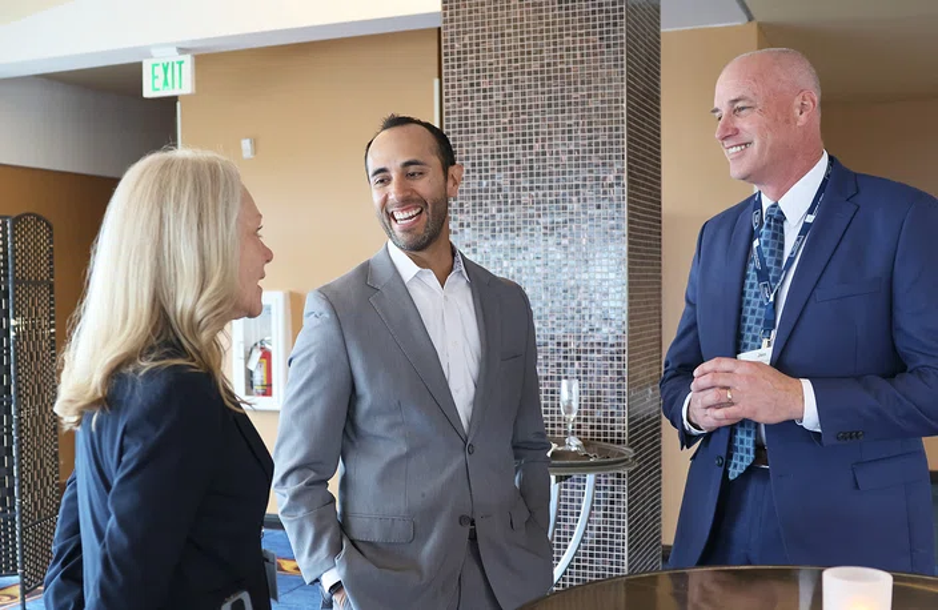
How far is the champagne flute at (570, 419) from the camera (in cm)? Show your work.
Edge pixels: (568, 378), (573, 450)
Actual span ≈ 26.7 cm
Apparent span = √((573 - 568)² + (450 - 378)²) = 72 px
Focal length ≈ 940 px
Distance = focal length · actual span / apparent span = 940 · 26.7 / 72 = 348.6 cm
